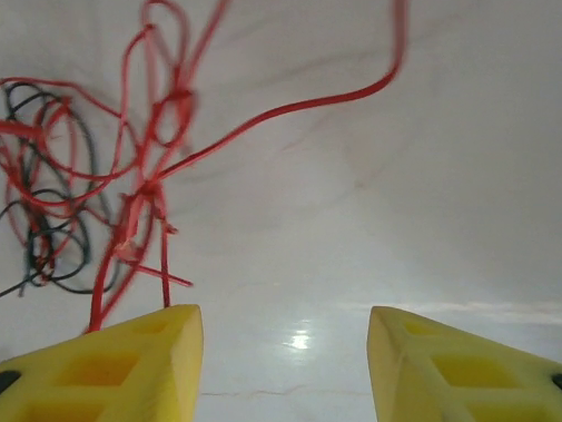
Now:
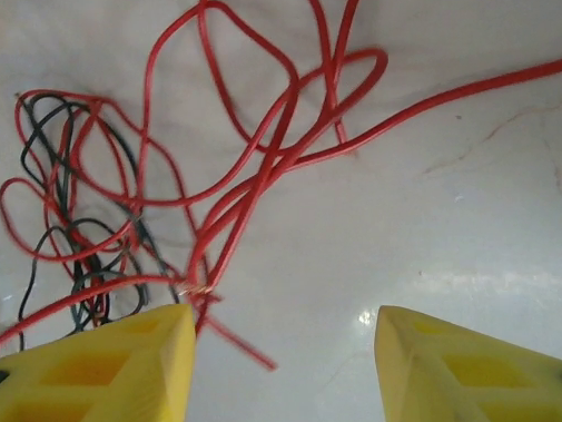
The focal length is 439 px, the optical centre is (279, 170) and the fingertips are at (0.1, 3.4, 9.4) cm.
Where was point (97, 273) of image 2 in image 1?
[45, 233]
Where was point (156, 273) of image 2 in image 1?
[101, 235]
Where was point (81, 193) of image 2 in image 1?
[43, 170]
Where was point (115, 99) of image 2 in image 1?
[83, 93]
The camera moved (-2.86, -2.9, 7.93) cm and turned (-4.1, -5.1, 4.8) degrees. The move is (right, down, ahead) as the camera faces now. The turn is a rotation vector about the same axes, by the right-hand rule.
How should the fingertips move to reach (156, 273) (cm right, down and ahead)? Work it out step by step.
Match in image 1: (101, 235)
Lens distortion: small
With the camera's turn undone = (101, 235) rotated by (4.1, 5.1, -4.8) degrees = (151, 214)
Disparity in y = 214 - 273 = -59 px
Pixels from centre = 214 - 170 = 44 px
Depth = (focal length × move down - pixels from centre × move ahead) / disparity = (439 × (-2.9) - 44 × 7.93) / (-59) = (-1273.1 - 348.92) / (-59) = -1622.02 / (-59) = 27.5 cm
Right of the camera = (x - centre x) × depth / focal length = (156 - 279) × 27.5 / 439 = -7.7 cm
Down from the camera = (y - centre y) × depth / focal length = (273 - 170) × 27.5 / 439 = 6.5 cm
From the fingertips = (right, down, depth) - fingertips = (-7.7, 6.5, 27.5) - (0.1, 3.4, 9.4) = (-7.8, 3.1, 18.1) cm
Would the fingertips close on that exact spot? no
